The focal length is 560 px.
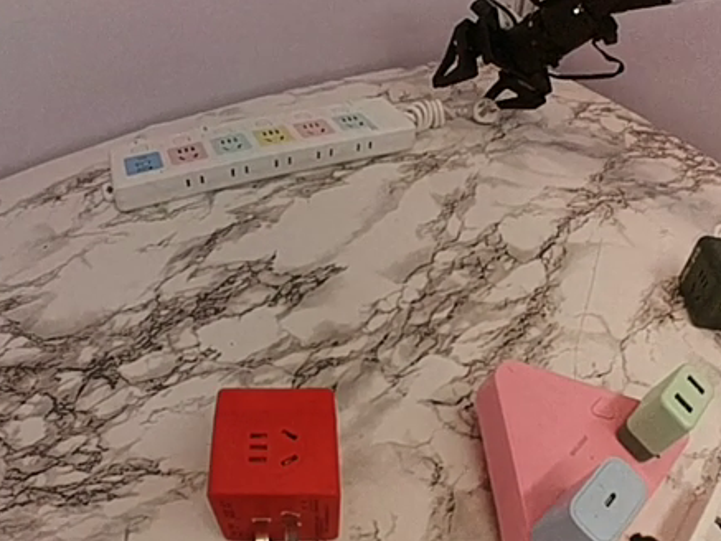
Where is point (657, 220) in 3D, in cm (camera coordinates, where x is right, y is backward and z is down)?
(30.3, -51.4, -5.4)

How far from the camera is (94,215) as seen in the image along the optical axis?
46.5 cm

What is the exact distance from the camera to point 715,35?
61.3 cm

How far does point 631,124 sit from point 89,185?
677 mm

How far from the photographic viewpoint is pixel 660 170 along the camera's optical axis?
1.968 feet

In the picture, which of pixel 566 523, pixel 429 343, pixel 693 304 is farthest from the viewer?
pixel 693 304

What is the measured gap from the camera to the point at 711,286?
377mm

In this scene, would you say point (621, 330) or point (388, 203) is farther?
point (388, 203)

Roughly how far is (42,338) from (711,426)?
18.91 inches

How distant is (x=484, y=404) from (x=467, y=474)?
42mm

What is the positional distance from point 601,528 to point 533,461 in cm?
6.3

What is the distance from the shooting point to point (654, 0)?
0.412m

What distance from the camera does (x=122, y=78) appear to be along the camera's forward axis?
55.0cm

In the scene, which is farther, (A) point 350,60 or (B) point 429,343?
(A) point 350,60

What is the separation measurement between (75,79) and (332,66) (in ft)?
1.103

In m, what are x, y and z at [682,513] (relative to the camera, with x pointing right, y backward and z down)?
(0.195, -0.278, 0.147)

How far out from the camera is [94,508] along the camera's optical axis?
0.267 meters

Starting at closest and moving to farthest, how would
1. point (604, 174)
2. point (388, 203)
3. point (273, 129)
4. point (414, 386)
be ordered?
point (414, 386), point (388, 203), point (273, 129), point (604, 174)

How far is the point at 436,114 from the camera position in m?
0.606

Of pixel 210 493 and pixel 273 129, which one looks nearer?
pixel 210 493

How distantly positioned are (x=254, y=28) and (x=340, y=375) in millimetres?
456

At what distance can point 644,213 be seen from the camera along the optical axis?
0.522m

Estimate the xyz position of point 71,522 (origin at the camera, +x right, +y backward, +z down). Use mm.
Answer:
(-161, -259, 137)
